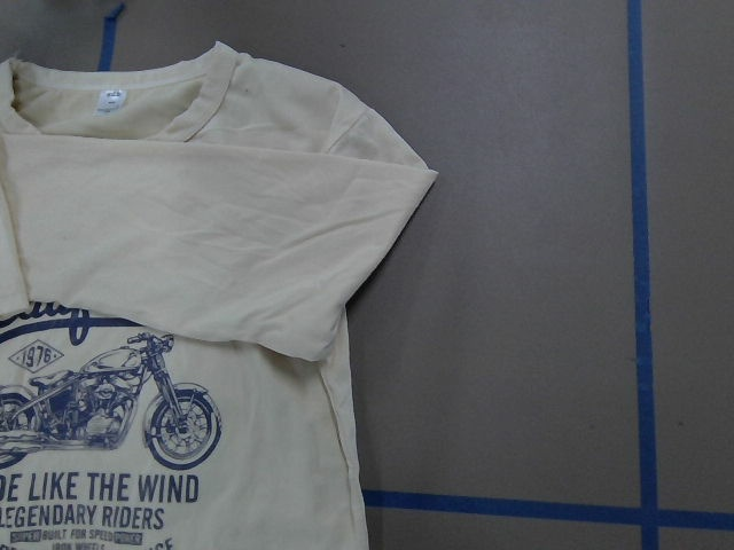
1. What's the distance from my viewpoint to the surface at <649, 298>?
A. 34 millimetres
B. 161 millimetres
C. 74 millimetres
D. 350 millimetres
D. 350 millimetres
2. Depth estimate for the chest at <255, 384>, please.
A. 353 millimetres
B. 527 millimetres
A. 353 millimetres
3. Straight-line distance, the surface at <649, 298> to the chest at <255, 384>?
A. 515 millimetres
B. 139 millimetres
C. 72 millimetres
D. 267 millimetres
D. 267 millimetres
4. What's the distance from my viewpoint to the surface at <388, 315>?
A. 653 millimetres
B. 360 millimetres
B. 360 millimetres
5. Distance between the surface at <539, 132> and the surface at <117, 509> please
A. 205 millimetres
B. 383 millimetres
B. 383 millimetres
6. Compute the norm of the vector from the surface at <446, 482> to the surface at <388, 315>.
A. 113 millimetres
B. 52 millimetres
A. 113 millimetres
